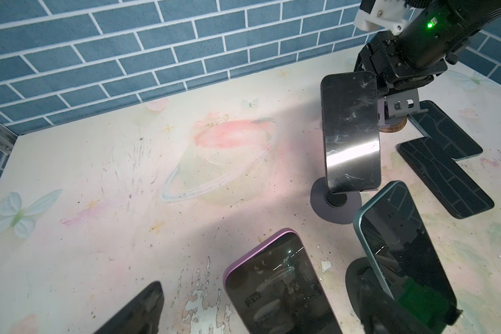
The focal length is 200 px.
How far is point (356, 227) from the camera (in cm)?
17.3
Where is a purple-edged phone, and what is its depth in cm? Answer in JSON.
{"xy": [271, 282], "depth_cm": 16.0}
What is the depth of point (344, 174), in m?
0.27
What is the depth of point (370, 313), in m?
0.08
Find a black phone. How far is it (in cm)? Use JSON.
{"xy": [458, 193], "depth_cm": 32.3}
